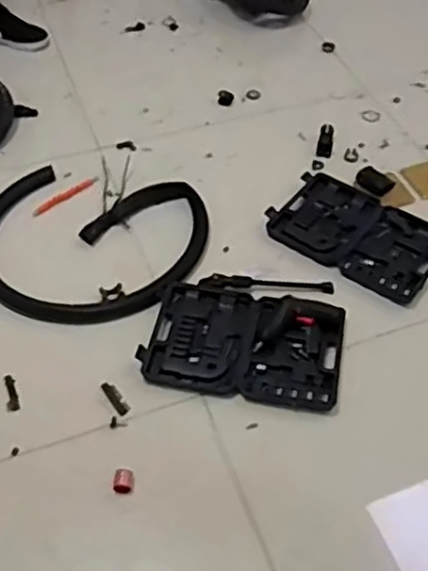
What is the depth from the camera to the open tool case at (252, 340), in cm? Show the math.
Opposite edges: (138, 346), (339, 379)
True size across the view ≈ 41.4 cm
Size in pixels = √((339 − 138)² + (379 − 346)²) = 204 px
Focal length ≈ 670 px
Depth = focal length × true size ÷ size in pixels = 670 × 41.4 ÷ 204 = 136.0 cm
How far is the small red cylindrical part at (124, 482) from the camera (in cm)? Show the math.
Opposite edges: (123, 468), (123, 494)
True size across the view ≈ 4.6 cm
Size in pixels = 494 − 468 = 26 px
Depth = focal length × true size ÷ size in pixels = 670 × 4.6 ÷ 26 = 118.5 cm
